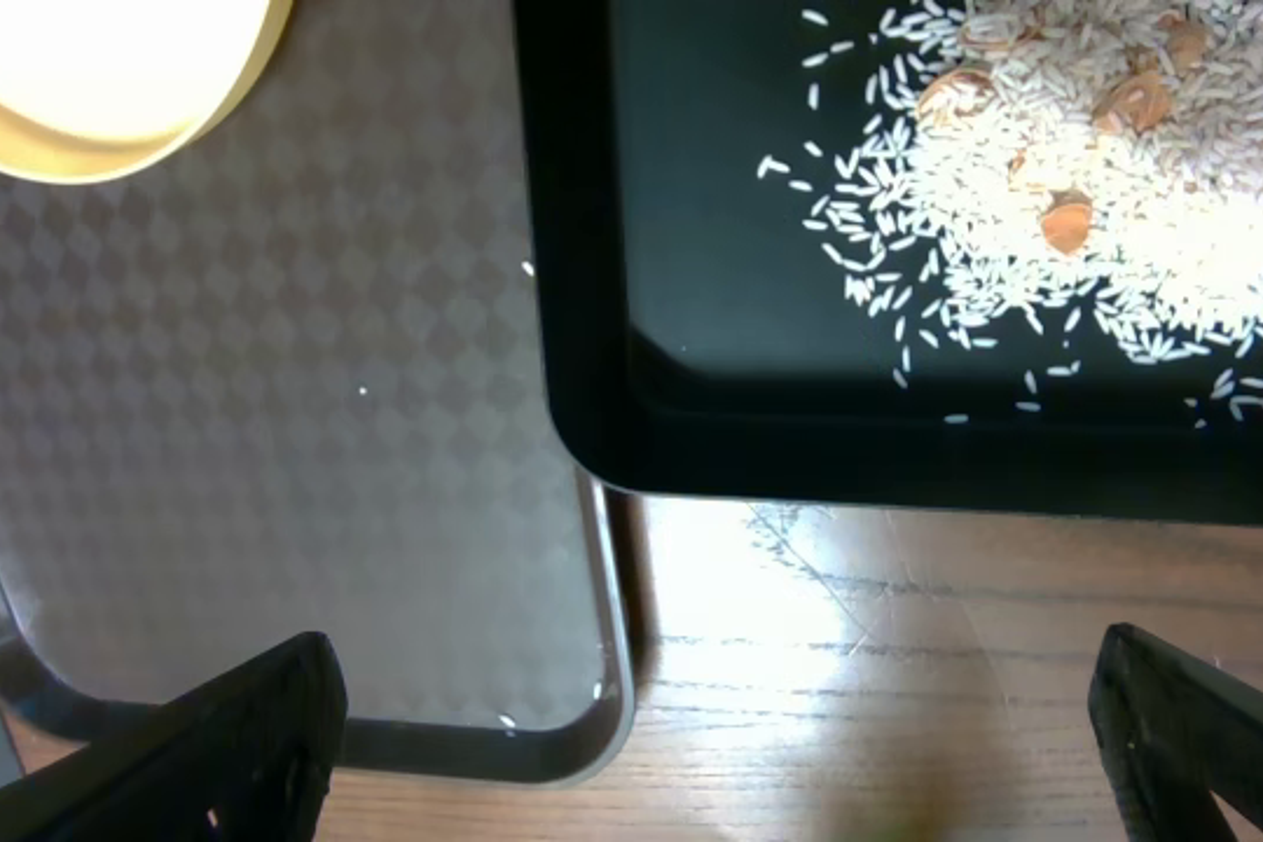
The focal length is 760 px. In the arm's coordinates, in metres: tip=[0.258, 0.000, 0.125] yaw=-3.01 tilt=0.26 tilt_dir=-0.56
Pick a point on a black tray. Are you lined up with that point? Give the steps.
Black tray: pixel (721, 389)
Spot straight below the gripper: (798, 418)
Offset right in the picture ≈ -0.023 m
Offset up in the picture ≈ 0.007 m
Picture right, in the arm's axes = (cos(yaw), sin(yaw)) = (cos(-3.01), sin(-3.01)) = (-0.991, -0.131)
Picture up, in the arm's axes = (-sin(yaw), cos(yaw)) = (0.131, -0.991)
Move = offset right × picture right + offset up × picture up = -0.023 × (-0.991, -0.131) + 0.007 × (0.131, -0.991) = (0.024, -0.004) m
New position = tip + move = (0.258, 0.000) + (0.024, -0.004) = (0.282, -0.004) m
Length of the move = √(0.024² + (-0.004)²) = 0.024 m
Lined up (within 0.02 m)? 0.024 ≥ 0.02, so no
